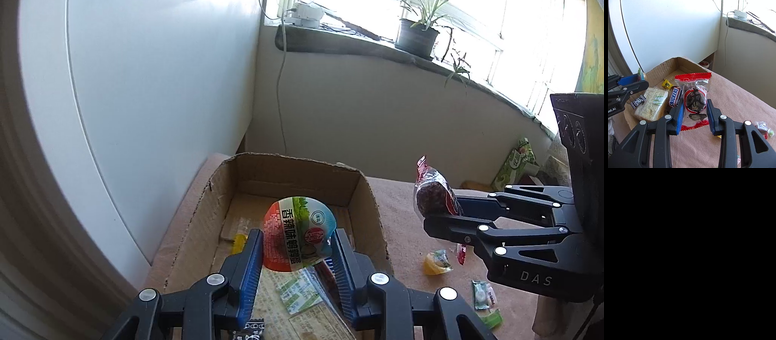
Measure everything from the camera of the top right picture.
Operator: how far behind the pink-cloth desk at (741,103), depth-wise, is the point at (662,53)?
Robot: By about 3.5 in.
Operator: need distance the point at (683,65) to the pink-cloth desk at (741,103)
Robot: ~9.8 in
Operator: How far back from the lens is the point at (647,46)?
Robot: Close to 9.8 in.
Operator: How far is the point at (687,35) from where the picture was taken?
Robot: I'd say 14.4 in.
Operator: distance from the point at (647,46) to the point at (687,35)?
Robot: roughly 8.2 in
